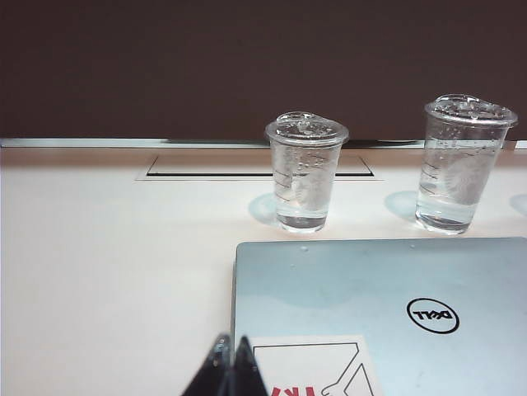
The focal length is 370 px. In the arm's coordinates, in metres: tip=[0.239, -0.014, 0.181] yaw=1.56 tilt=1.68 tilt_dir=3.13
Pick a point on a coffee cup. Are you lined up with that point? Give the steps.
Coffee cup: at (305, 176)
Going straight down, the gripper lands: below the picture
Error right in the picture ≈ 0.046 m
Error up in the picture ≈ 0.326 m
Picture right, in the arm's axes = (cos(yaw), sin(yaw)) = (cos(1.56), sin(1.56)) = (0.011, 1.000)
Picture up, in the arm's axes = (-sin(yaw), cos(yaw)) = (-1.000, 0.011)
Move = error right × picture right + error up × picture up = 0.046 × (0.011, 1.000) + 0.326 × (-1.000, 0.011) = (-0.325, 0.050) m
Target = tip + move = (0.239, -0.014) + (-0.325, 0.050) = (-0.086, 0.036) m
Distance to move = √((-0.325)² + 0.050²) = 0.329 m
Lined up (within 0.02 m)? 0.329 ≥ 0.02, so no
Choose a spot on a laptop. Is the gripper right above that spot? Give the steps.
Laptop: at (371, 288)
Going straight down, the gripper lands: below the picture
Error right in the picture ≈ 0.100 m
Error up in the picture ≈ 0.210 m
Picture right, in the arm's axes = (cos(yaw), sin(yaw)) = (cos(1.56), sin(1.56)) = (0.011, 1.000)
Picture up, in the arm's axes = (-sin(yaw), cos(yaw)) = (-1.000, 0.011)
Move = error right × picture right + error up × picture up = 0.100 × (0.011, 1.000) + 0.210 × (-1.000, 0.011) = (-0.209, 0.102) m
Target = tip + move = (0.239, -0.014) + (-0.209, 0.102) = (0.030, 0.088) m
Distance to move = √((-0.209)² + 0.102²) = 0.233 m
Lined up (within 0.02 m)? 0.233 ≥ 0.02, so no
